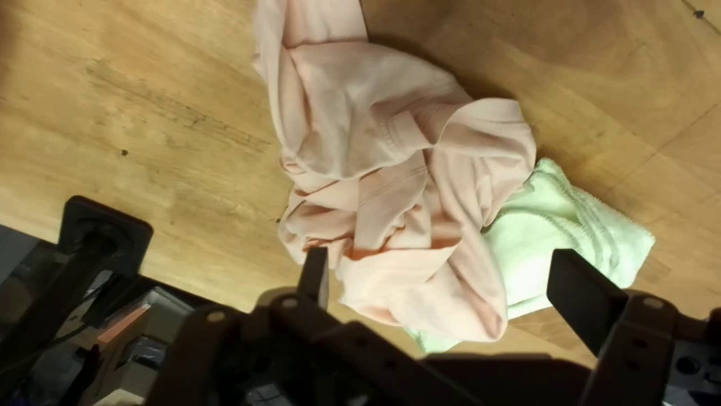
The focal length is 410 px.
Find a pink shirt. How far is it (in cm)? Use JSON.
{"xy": [388, 141], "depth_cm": 26.4}
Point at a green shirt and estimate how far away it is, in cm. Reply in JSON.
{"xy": [541, 243], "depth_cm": 32.8}
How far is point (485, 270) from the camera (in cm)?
31.6
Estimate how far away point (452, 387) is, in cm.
7.6
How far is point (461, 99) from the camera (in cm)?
28.3
